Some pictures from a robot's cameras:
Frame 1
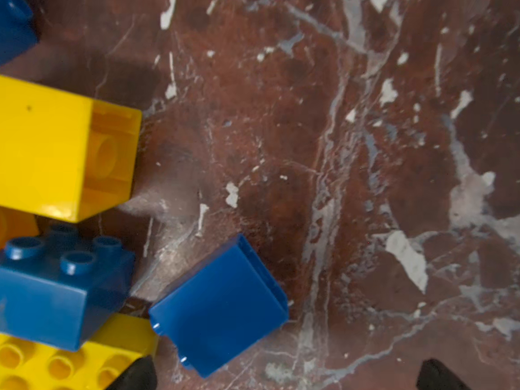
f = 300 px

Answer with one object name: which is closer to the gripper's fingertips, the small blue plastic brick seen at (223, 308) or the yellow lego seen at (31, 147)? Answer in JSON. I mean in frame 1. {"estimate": "small blue plastic brick"}
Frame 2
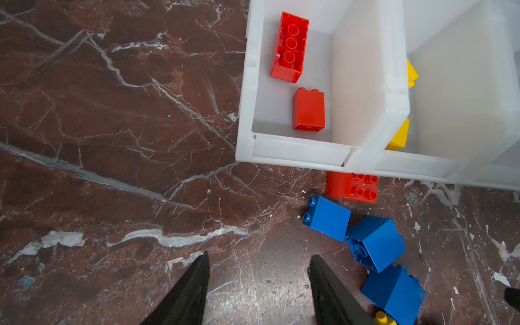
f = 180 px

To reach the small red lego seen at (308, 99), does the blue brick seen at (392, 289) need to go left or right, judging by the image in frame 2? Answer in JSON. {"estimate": "left"}
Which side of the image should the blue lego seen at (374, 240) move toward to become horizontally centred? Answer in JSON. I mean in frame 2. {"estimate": "left"}
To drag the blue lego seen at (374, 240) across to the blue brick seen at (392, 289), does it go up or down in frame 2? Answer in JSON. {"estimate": "down"}
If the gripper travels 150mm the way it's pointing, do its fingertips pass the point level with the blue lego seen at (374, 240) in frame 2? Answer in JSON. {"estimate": true}
